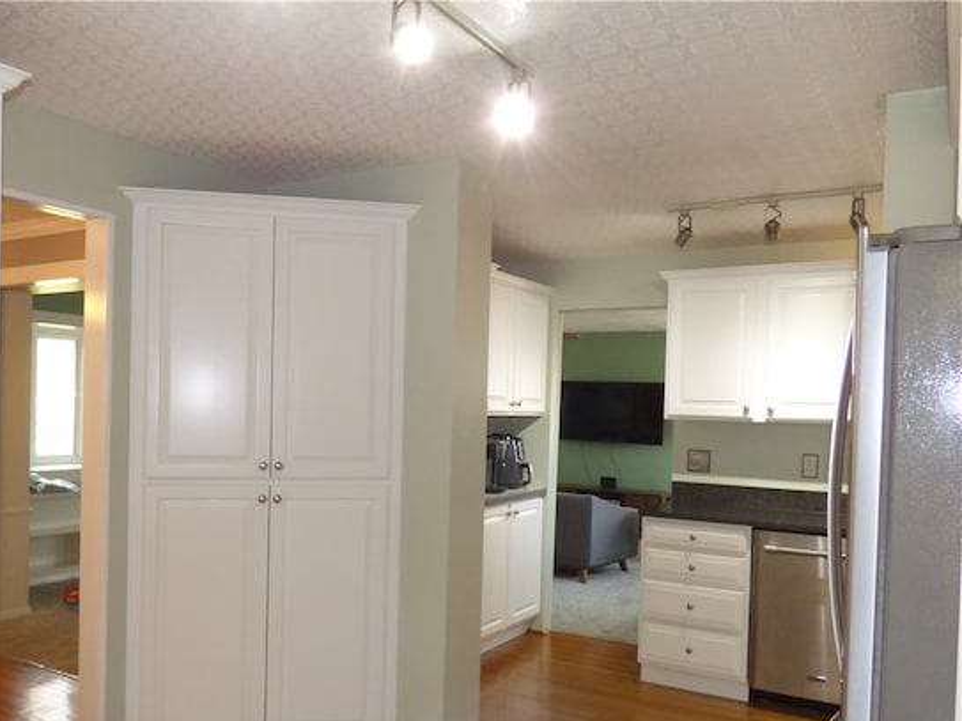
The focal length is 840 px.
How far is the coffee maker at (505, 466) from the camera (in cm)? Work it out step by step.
Opposite edges: (508, 434), (508, 490)
Real size ≈ 35.1 cm
Size in the image = 490 − 434 = 56 px
Distance = focal length × real size ÷ size in the image = 840 × 35.1 ÷ 56 = 526.5 cm
